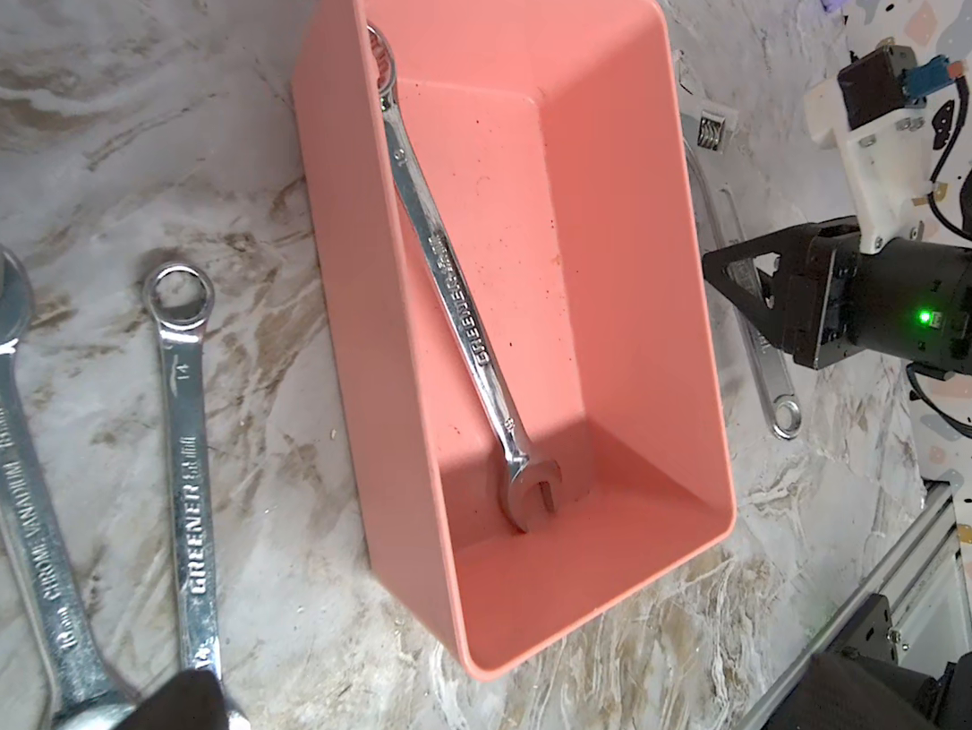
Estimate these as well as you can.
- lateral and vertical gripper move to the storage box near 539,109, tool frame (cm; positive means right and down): 1.3, -5.0
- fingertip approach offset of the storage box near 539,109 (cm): 28.3
